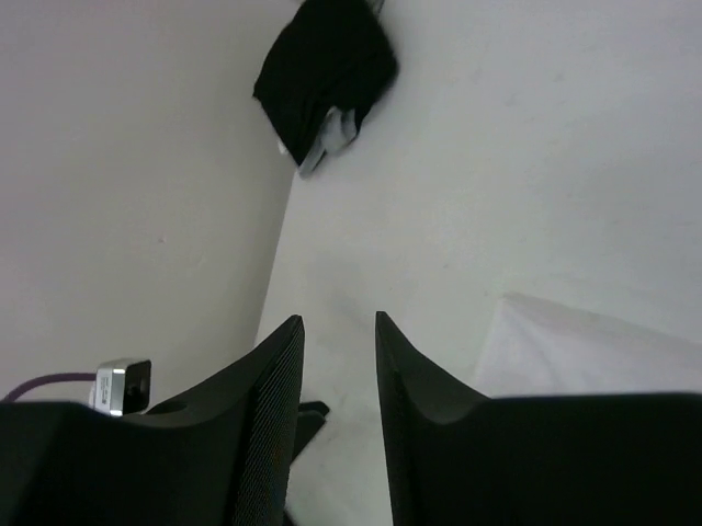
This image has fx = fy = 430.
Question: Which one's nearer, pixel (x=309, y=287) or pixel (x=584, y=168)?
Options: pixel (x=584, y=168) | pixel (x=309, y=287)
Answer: pixel (x=584, y=168)

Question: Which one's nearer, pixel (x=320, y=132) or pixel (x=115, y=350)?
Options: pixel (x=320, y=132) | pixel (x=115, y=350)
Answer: pixel (x=320, y=132)

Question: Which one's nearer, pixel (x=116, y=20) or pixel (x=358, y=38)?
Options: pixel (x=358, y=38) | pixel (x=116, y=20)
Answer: pixel (x=358, y=38)

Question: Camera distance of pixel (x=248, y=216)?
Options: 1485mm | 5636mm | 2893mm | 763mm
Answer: 763mm

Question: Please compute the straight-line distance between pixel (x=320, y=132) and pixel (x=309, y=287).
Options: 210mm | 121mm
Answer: 210mm

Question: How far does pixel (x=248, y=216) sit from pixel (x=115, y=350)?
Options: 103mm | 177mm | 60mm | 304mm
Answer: 304mm

